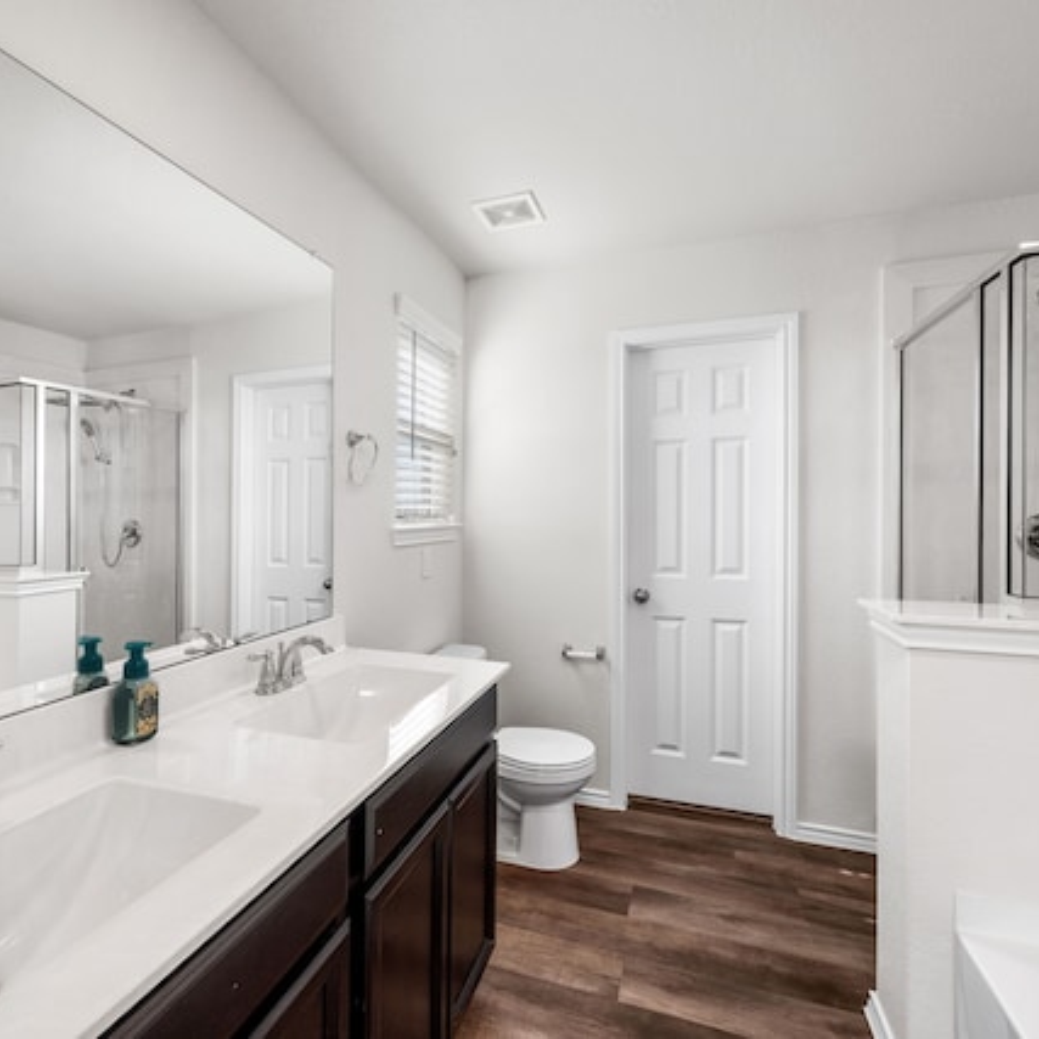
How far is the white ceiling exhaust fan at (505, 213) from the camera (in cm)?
245.5
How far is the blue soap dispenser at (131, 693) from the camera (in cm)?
120.4
